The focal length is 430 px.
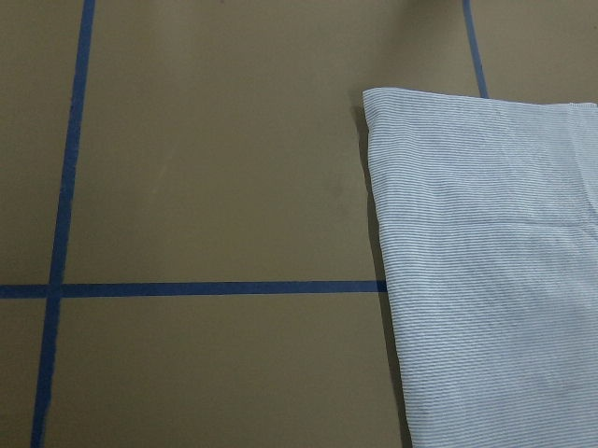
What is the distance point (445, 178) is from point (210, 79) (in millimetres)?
235

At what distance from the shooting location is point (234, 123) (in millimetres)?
385

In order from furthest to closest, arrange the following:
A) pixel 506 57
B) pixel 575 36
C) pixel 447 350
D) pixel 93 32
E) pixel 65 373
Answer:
pixel 575 36 > pixel 506 57 > pixel 93 32 > pixel 447 350 > pixel 65 373

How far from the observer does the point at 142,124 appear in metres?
0.366

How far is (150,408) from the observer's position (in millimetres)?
305

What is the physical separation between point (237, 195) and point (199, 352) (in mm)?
129

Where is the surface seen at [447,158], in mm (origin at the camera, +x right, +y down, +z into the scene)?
(141, -66, 416)

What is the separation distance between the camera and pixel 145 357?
1.030ft

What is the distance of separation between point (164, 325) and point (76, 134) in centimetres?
17.1

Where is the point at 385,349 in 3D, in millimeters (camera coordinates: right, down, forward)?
(70, 100, 354)

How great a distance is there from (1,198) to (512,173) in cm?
44.8

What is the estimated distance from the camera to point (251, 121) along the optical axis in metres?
0.389

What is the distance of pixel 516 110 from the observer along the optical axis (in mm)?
456

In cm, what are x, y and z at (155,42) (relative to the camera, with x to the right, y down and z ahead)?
(-13.0, -16.7, 39.2)

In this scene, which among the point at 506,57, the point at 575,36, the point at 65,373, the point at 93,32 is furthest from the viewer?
the point at 575,36

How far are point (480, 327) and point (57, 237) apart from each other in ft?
1.141

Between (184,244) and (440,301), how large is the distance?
0.715 ft

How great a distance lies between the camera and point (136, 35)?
15.39 inches

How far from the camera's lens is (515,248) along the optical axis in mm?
402

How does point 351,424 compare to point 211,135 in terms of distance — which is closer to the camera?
point 351,424

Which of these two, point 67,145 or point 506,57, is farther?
point 506,57

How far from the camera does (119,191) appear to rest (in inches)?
13.60

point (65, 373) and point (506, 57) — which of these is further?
point (506, 57)
